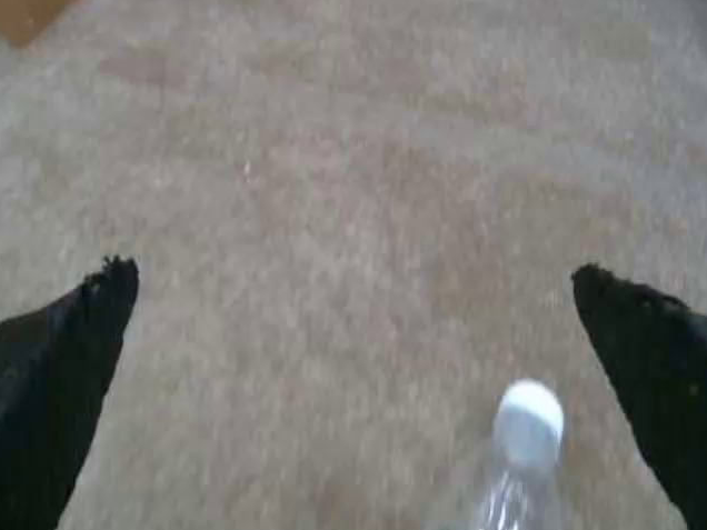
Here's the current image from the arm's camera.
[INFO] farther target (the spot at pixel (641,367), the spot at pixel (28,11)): The spot at pixel (28,11)
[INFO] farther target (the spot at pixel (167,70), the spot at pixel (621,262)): The spot at pixel (167,70)
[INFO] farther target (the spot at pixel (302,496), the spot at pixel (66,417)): The spot at pixel (302,496)
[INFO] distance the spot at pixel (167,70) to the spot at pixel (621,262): 41.3 cm
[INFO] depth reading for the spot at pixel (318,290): 36.6 cm
